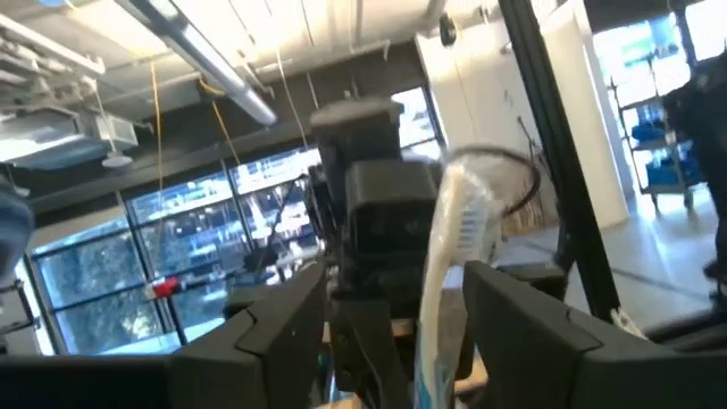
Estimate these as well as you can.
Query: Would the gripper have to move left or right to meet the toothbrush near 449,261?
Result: Right, no doubt.
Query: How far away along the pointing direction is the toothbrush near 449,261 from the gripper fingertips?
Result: About 0.016 m.
